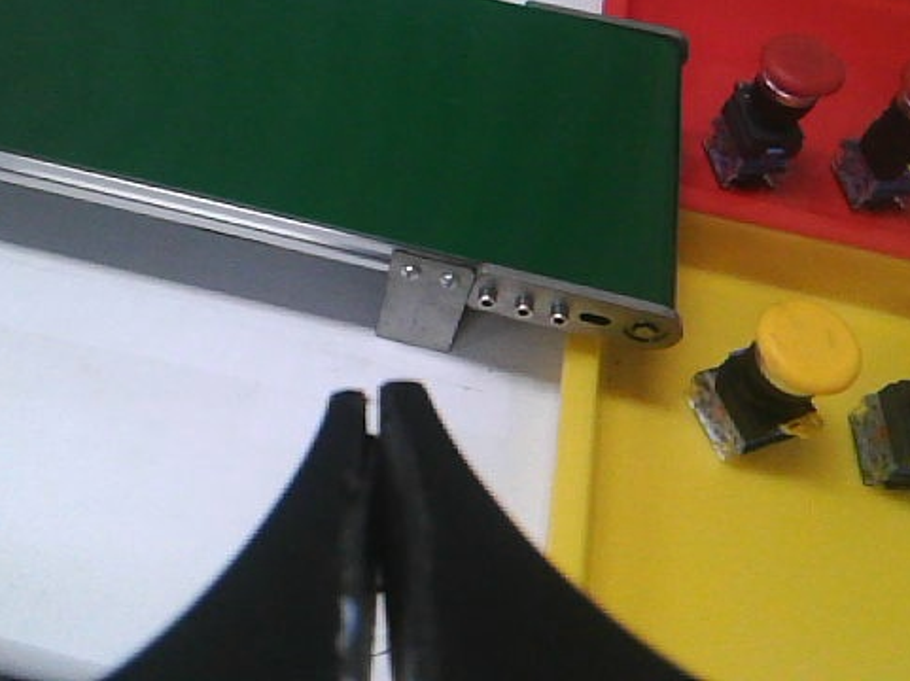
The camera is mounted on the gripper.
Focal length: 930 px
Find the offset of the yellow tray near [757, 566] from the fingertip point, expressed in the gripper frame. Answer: The move that takes the tool tip to the yellow tray, in its own frame, is 14.8 centimeters to the right, 19.2 centimeters down and 20.0 centimeters forward.
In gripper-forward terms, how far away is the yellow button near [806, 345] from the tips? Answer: The fingertips would come level with the yellow button near [806, 345] after a forward move of 20.9 centimeters.
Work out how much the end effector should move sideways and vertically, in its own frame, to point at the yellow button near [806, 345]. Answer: The in-plane displacement from the gripper axis to the yellow button near [806, 345] amounts to 15.6 centimeters to the right and 9.9 centimeters down.
